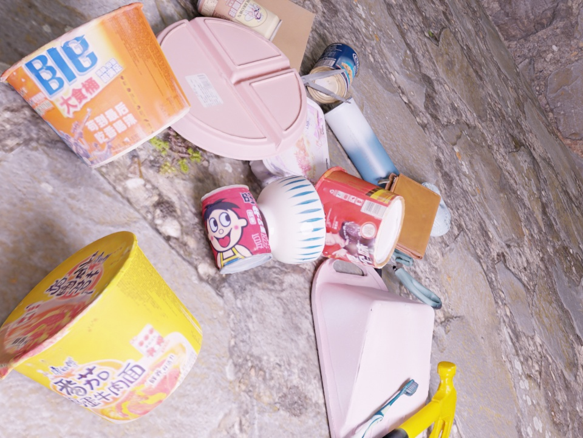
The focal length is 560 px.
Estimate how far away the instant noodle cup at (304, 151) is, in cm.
83.0
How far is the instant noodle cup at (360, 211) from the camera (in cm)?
79.9
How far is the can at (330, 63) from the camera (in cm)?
102.1
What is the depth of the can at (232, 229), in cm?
67.3
